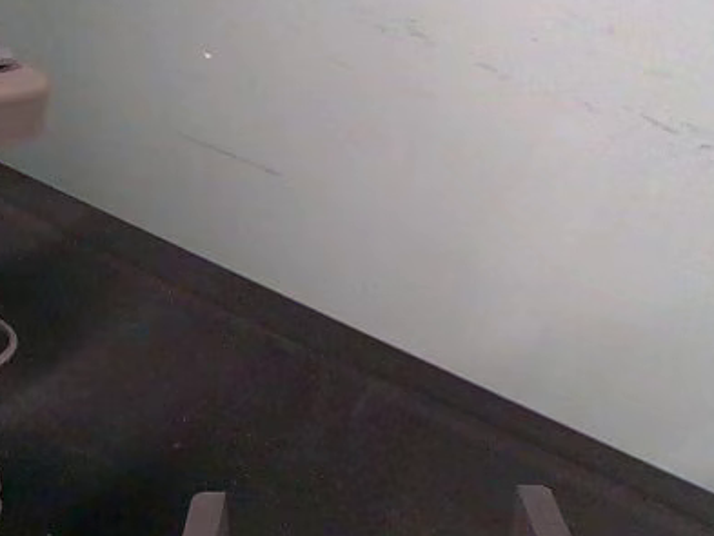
The segment joining the surface at (525, 480) and the surface at (22, 424) has a length of 24.0 cm.
The distance from the surface at (260, 413) to the surface at (100, 29) is 54.9 cm.
The z-distance from the camera to the surface at (22, 424) is 28.9 cm.
The photo places the surface at (589, 357) at a depth of 71.5 cm.
In this image, the depth of the surface at (100, 29) is roughly 72.9 cm.
